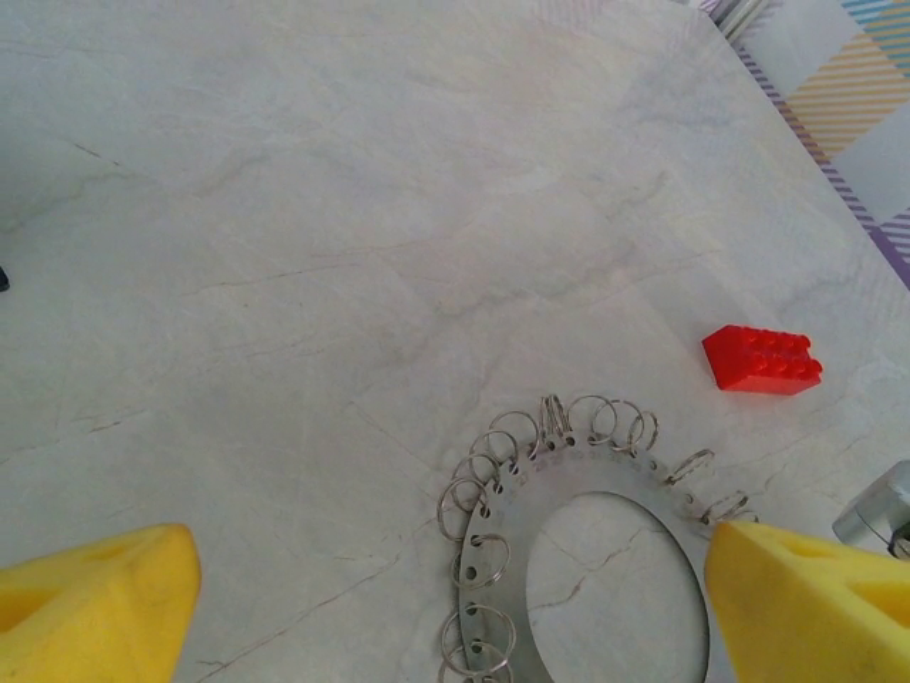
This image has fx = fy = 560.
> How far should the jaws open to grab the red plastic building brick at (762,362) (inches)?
1.3 inches.
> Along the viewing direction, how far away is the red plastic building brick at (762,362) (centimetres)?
29.6 centimetres.
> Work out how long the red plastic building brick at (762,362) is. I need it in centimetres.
6.6 centimetres.
